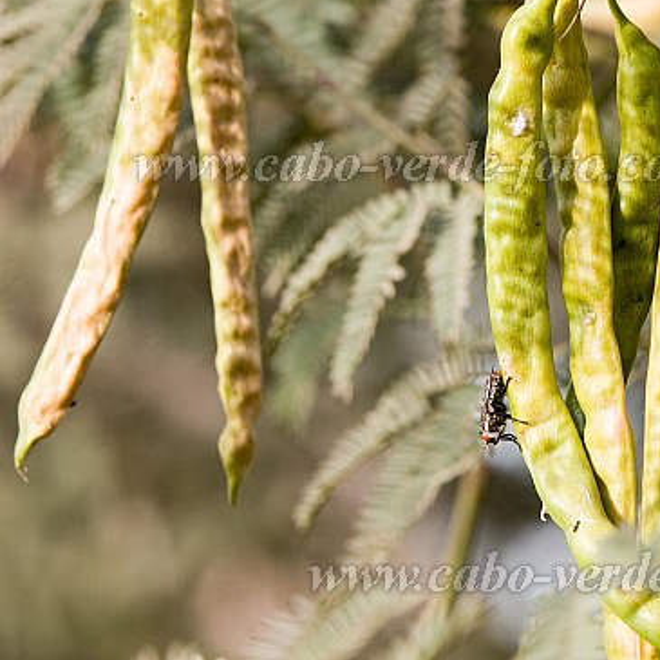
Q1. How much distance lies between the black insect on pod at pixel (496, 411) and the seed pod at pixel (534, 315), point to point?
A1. 3.5 cm

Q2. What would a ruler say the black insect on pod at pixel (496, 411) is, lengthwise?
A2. 1.1 cm

